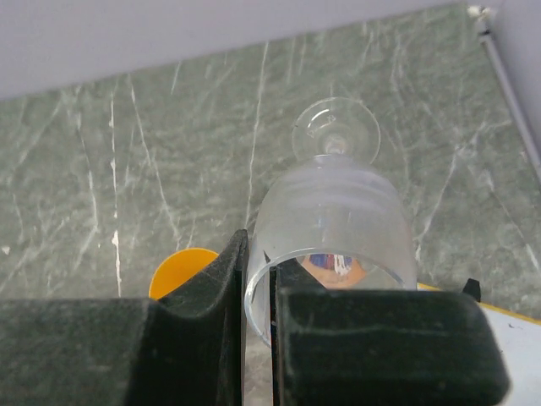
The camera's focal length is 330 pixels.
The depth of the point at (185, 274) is 33.6 centimeters.
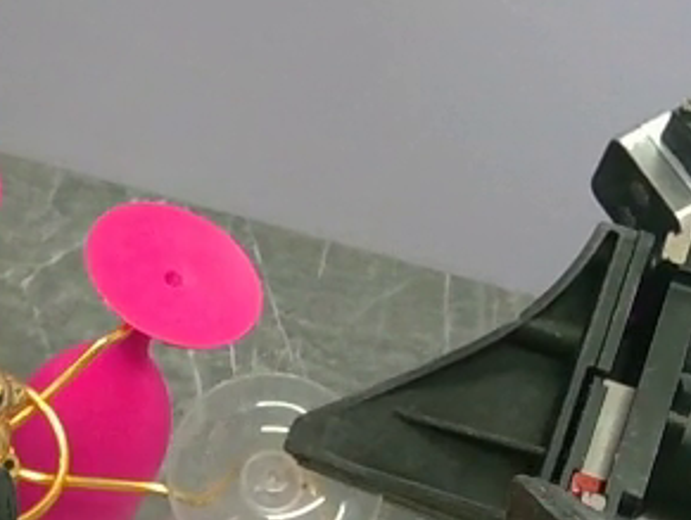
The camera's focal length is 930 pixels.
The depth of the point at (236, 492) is 28.5 centimeters.
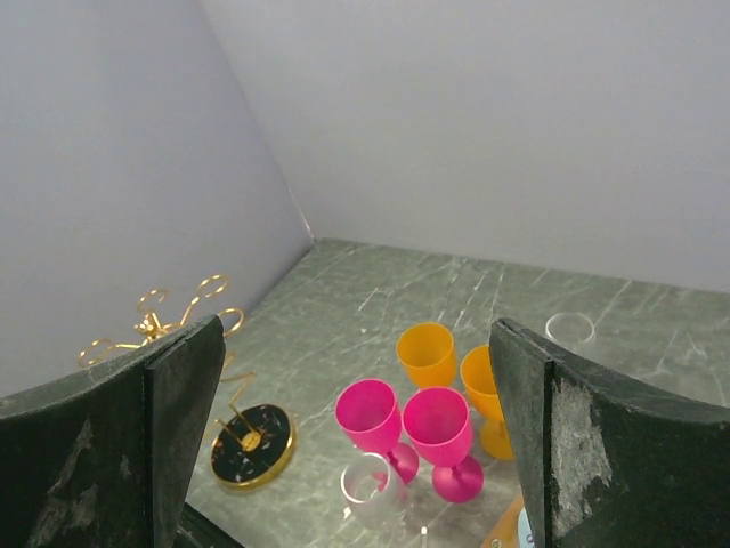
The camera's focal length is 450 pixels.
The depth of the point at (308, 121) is 100.2 centimeters.
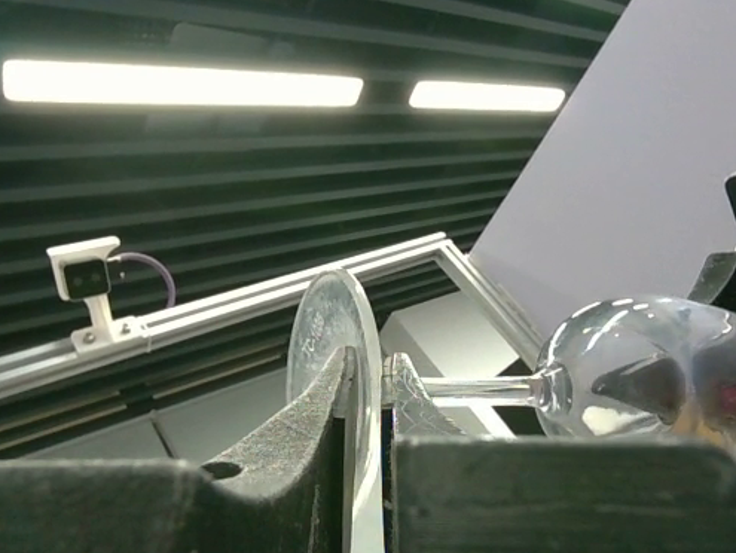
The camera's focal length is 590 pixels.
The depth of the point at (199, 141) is 215.1 centimeters.
